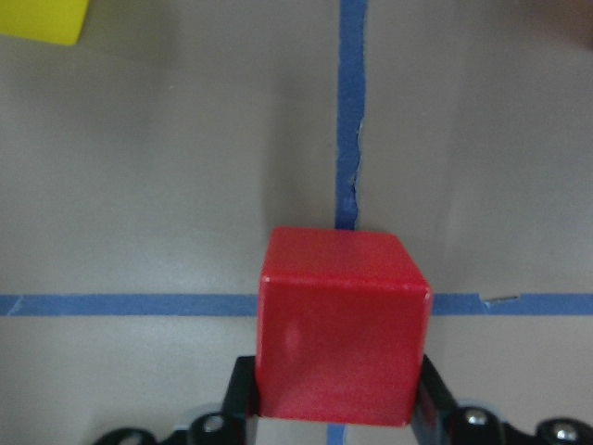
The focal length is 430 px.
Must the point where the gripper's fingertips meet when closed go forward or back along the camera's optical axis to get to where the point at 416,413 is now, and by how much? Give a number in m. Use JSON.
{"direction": "back", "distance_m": 0.021}

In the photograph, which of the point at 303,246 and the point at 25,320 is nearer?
the point at 303,246

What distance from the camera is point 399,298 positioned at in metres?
0.123

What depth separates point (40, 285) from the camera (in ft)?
0.587

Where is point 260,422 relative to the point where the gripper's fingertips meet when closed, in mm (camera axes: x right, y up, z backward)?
(-29, -33, -35)

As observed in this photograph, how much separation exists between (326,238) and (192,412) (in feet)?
0.341

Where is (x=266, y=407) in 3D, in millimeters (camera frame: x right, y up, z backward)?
(-10, -58, -135)

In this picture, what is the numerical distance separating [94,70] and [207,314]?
4.04 inches

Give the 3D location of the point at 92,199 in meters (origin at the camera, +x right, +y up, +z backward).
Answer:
(-0.080, 0.009, -0.168)

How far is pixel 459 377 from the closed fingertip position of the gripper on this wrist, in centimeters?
6.4

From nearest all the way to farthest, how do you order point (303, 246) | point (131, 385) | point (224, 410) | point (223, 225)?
point (224, 410)
point (303, 246)
point (223, 225)
point (131, 385)

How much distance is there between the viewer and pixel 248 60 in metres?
0.152

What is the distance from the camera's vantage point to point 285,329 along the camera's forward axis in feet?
0.416

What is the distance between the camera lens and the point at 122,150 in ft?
0.531

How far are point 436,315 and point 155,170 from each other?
0.127 m

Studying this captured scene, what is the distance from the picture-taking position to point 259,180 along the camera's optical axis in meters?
0.164

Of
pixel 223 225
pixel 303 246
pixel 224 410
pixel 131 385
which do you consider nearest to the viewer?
pixel 224 410

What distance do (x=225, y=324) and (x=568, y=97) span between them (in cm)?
15.6

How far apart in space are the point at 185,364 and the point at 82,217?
0.248ft

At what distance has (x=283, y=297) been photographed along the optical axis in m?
0.124

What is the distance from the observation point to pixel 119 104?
0.515 ft

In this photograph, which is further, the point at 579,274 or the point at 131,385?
the point at 131,385

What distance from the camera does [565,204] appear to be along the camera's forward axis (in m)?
0.163

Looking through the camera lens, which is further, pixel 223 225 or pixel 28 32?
pixel 223 225

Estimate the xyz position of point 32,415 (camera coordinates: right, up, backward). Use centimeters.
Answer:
(-12.3, -9.0, -19.8)

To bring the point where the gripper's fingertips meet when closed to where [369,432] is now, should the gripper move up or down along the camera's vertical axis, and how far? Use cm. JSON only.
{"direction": "down", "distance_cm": 3.7}

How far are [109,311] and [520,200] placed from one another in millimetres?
171
